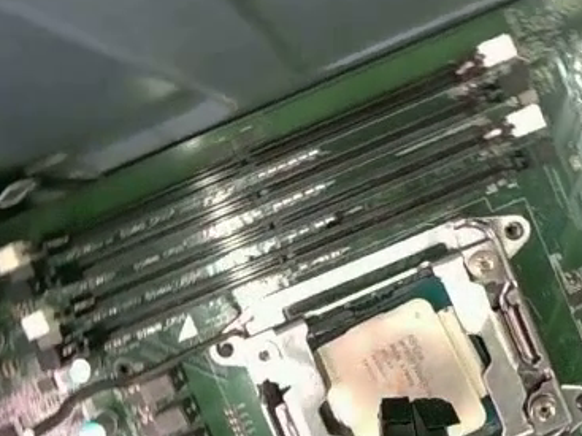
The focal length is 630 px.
How far back from the lens is the cpu cover @ (505, 340)?
[A] 4 centimeters [B] 7 centimeters [C] 18 centimeters [D] 11 centimeters
C
From where the camera is, is the spot at pixel (381, 408) the more distant one compared to the spot at pixel (276, 306)?
[A] Yes [B] No
B
Please report the distance between the lens and the spot at pixel (167, 116).
[A] 10 centimeters [B] 18 centimeters [C] 3 centimeters [D] 6 centimeters
B
